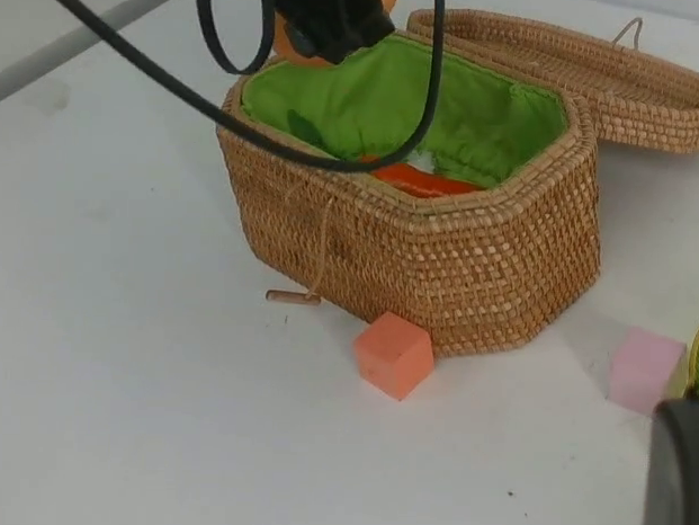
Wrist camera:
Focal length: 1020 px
The orange foam cube at (390, 347) is approximately 4.8 cm in width.
The camera's distance to the orange foam cube at (390, 347) comes out to 63.4 cm.
